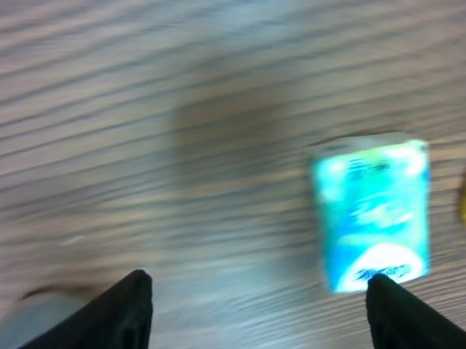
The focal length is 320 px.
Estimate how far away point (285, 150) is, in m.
0.161
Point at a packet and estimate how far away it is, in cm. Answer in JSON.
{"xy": [369, 168], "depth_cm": 13.8}
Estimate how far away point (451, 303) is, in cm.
20.3
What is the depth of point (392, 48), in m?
0.151
